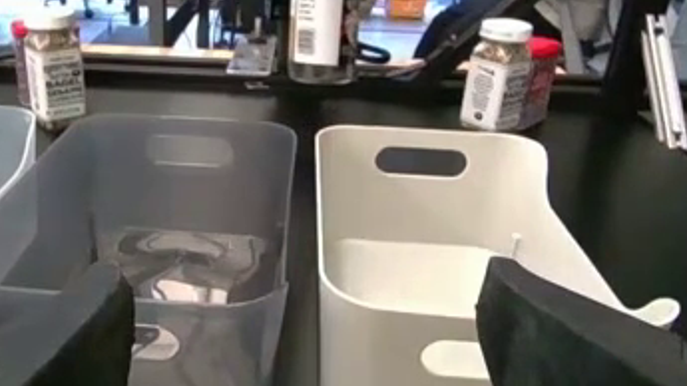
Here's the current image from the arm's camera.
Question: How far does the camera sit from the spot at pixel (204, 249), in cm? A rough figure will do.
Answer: 44 cm from the camera.

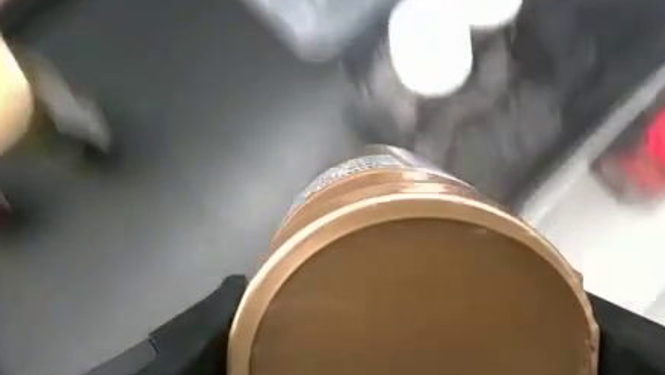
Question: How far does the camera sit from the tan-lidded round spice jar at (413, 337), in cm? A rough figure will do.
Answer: 7 cm from the camera.

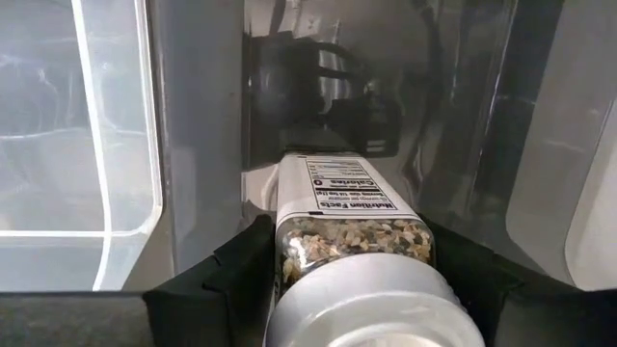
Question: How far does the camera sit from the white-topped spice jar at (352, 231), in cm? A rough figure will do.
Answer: 8 cm from the camera.

